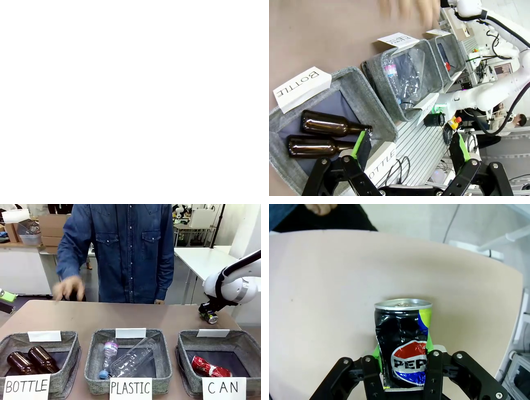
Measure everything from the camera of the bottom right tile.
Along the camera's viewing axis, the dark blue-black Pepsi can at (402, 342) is 0.115 m out.
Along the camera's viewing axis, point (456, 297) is 0.157 m out.
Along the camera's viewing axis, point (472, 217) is 0.926 m out.
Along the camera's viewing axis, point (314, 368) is 0.180 m out.
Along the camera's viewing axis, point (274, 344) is 0.181 m out.
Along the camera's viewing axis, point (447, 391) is 0.173 m out.
